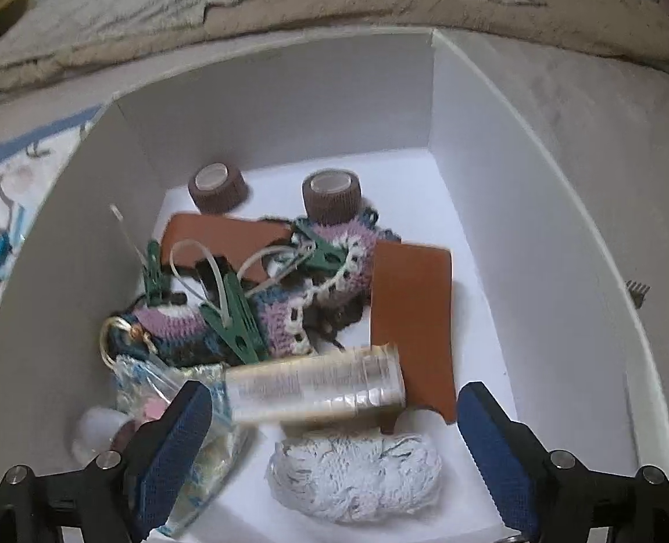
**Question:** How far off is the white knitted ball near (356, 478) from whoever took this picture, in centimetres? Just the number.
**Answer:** 13.4

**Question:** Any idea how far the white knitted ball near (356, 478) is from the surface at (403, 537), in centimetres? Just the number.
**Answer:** 6.1

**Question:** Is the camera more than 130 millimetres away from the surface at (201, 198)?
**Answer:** yes

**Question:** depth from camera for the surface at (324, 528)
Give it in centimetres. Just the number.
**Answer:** 15.6

